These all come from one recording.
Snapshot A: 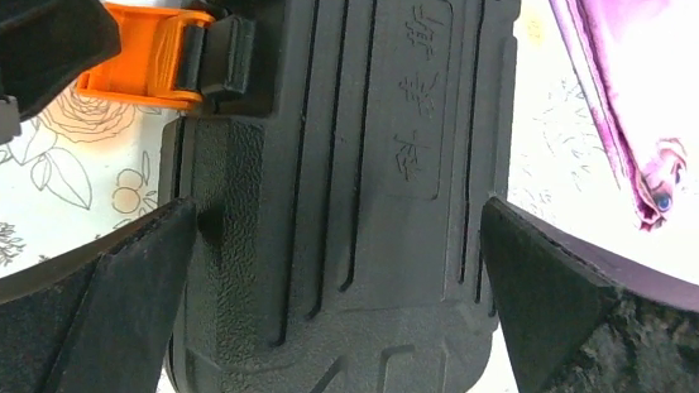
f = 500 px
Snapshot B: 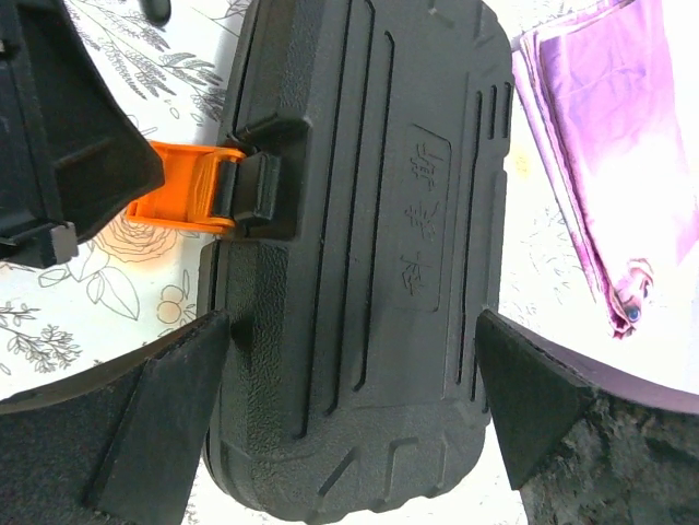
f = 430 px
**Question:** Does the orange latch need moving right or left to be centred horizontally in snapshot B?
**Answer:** right

